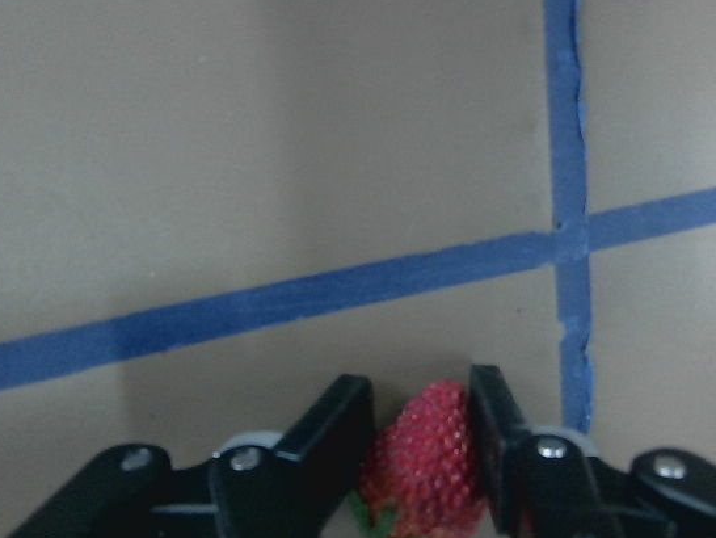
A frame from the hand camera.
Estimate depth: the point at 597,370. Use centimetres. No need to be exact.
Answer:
about 16 centimetres
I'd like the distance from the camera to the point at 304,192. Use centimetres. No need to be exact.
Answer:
about 13 centimetres
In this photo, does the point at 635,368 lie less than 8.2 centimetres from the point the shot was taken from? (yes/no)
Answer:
no
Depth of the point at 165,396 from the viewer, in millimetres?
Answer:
about 135 millimetres
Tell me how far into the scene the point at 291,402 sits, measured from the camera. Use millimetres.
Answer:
about 143 millimetres
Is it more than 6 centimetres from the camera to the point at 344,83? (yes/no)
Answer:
yes
